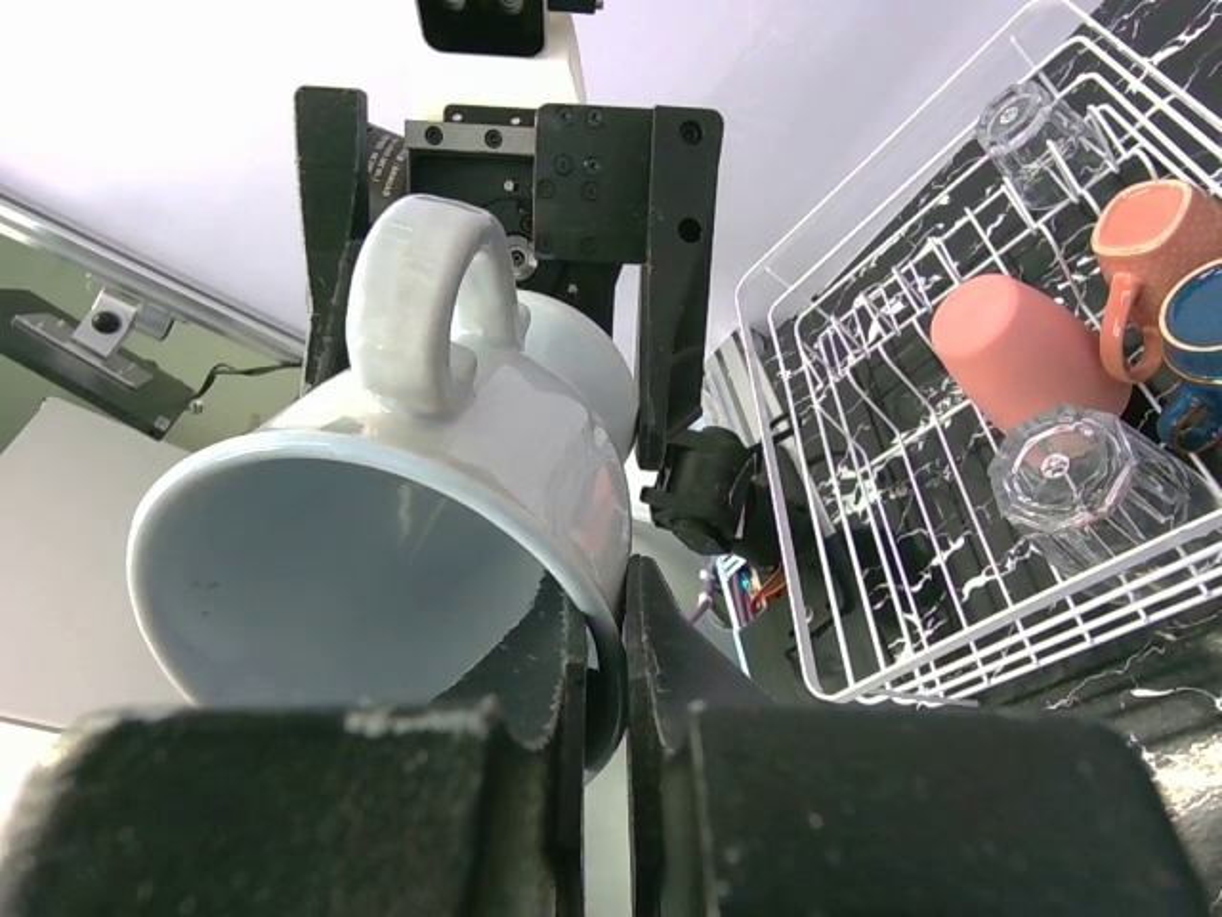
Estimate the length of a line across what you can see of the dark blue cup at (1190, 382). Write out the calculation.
Real span ≈ 8.8 cm
Edges: (1190, 276), (1190, 449)
Span in the image = 449 - 276 = 173 px
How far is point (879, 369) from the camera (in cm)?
64.8
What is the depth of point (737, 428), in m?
0.785
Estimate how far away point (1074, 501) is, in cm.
34.7
